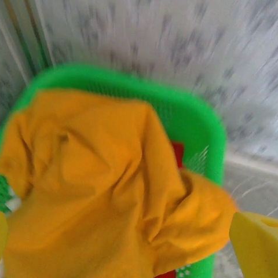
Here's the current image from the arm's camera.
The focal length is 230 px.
**how much do we shift the wrist sideways to center the fingers on the green basket at (199, 133)
A. right: 110 millimetres
B. left: 110 millimetres**
A

**Give the distance from the end effector fingertips to the yellow-orange tee at (95, 174).
A. 76 millimetres
B. 134 millimetres
C. 237 millimetres
D. 43 millimetres**
B

**If the hand keeps moving straight where it points, how far until the fingertips are level with the green basket at (199, 133)?
A. 211 millimetres
B. 121 millimetres
C. 367 millimetres**
A

